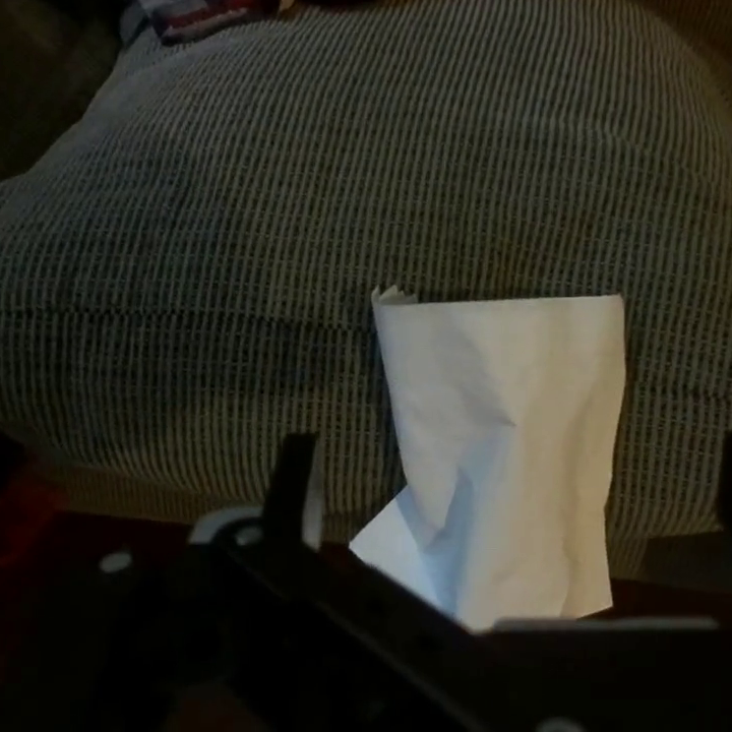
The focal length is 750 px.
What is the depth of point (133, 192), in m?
0.40
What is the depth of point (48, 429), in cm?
39.8
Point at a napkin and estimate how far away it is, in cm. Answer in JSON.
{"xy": [507, 428], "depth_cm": 33.2}
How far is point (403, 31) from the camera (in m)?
0.47
